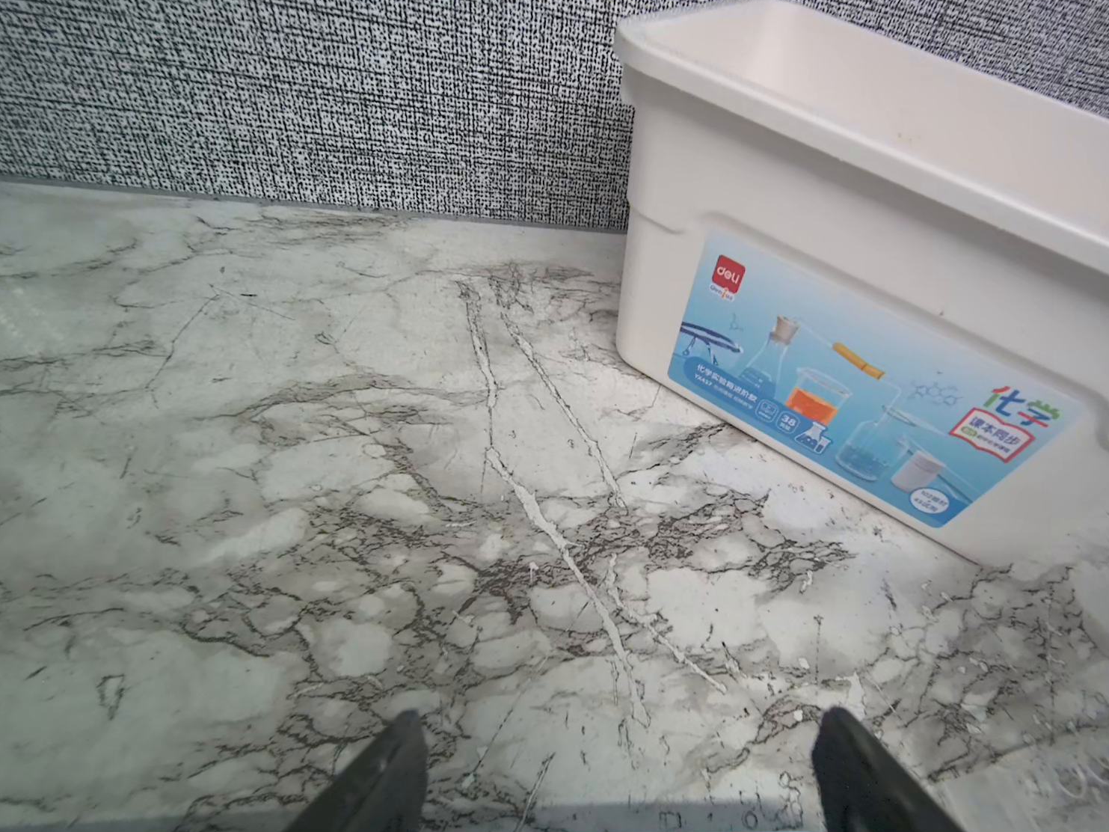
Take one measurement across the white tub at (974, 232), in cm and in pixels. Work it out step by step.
True size ≈ 26.6 cm
Opposite edges: (863, 498), (1015, 86)
Apparent size = √((1015 - 863)² + (498 - 86)²) = 439 px
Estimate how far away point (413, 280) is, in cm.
36.4
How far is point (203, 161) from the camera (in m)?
0.398
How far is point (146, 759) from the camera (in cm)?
17.5
